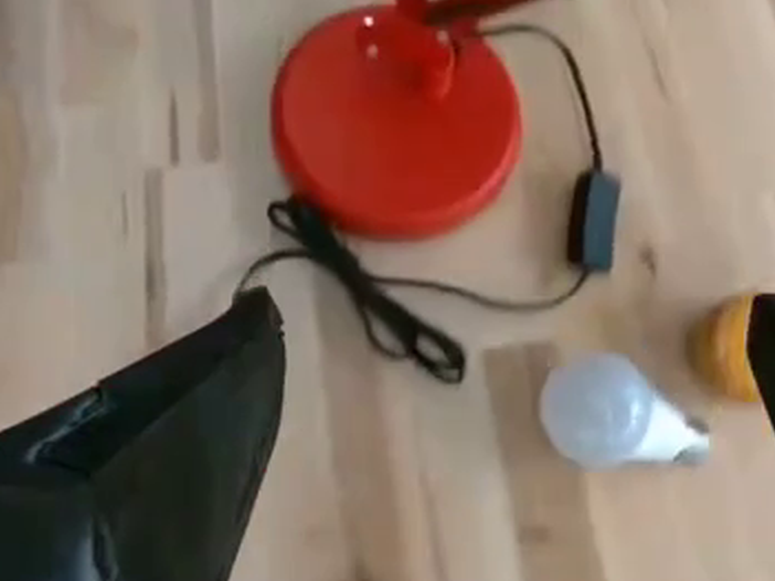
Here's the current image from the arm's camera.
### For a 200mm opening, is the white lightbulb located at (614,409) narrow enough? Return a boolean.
true

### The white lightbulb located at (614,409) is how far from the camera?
35.7cm, roughly.

